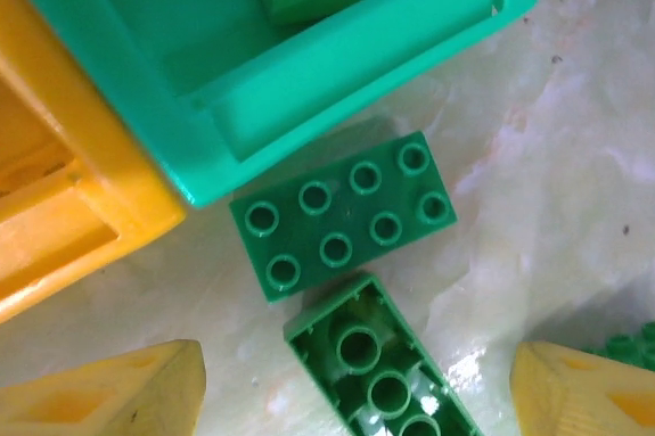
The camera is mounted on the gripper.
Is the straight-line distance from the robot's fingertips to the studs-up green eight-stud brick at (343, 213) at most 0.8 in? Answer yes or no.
No.
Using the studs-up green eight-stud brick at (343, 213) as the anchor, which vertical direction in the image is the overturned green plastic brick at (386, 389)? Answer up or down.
Down.
